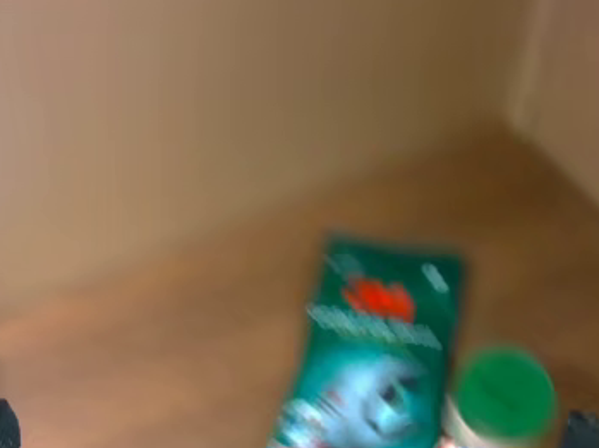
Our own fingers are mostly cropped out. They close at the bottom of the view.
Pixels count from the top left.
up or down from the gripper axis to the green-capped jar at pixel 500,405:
down
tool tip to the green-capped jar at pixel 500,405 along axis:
245 mm
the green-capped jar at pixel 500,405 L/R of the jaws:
right
